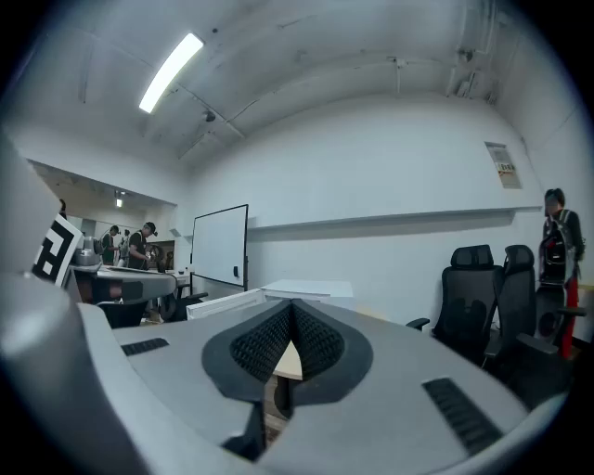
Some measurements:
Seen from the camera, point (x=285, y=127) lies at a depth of 64in.
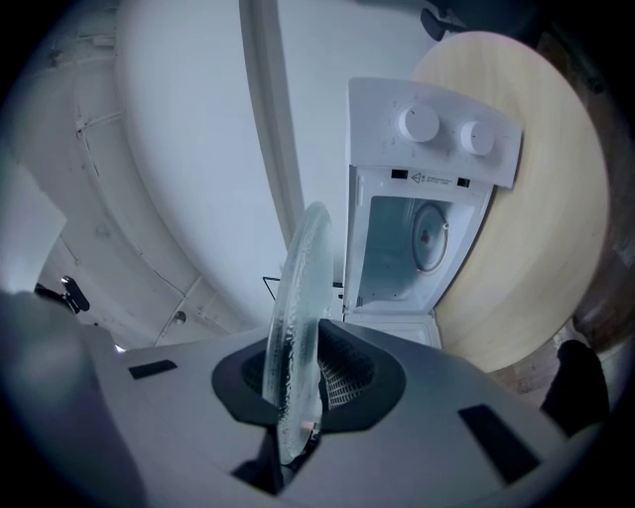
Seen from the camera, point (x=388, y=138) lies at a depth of 5in.
